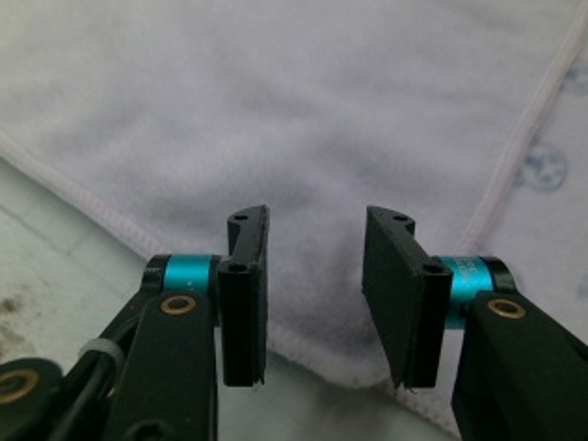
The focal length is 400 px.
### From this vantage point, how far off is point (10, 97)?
5.9 inches

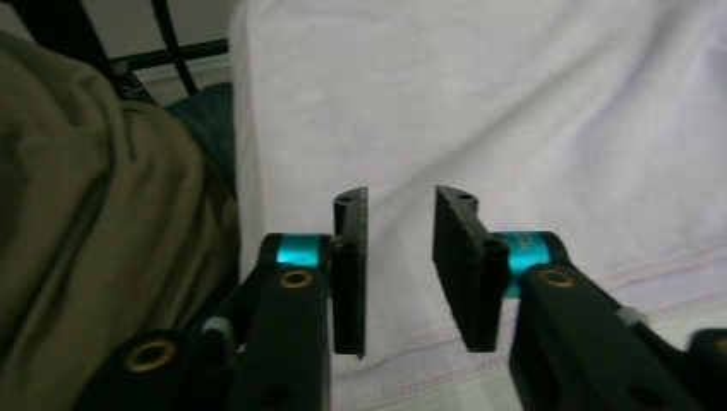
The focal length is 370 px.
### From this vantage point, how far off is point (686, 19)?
10.8 inches

